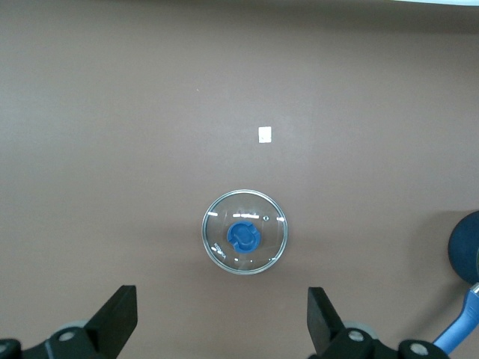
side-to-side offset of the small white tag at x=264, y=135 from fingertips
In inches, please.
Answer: It comes to 2.1 inches right.
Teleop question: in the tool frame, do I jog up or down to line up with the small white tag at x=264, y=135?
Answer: Shift up.
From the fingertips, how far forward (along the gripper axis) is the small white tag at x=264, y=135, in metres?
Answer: About 0.421 metres.
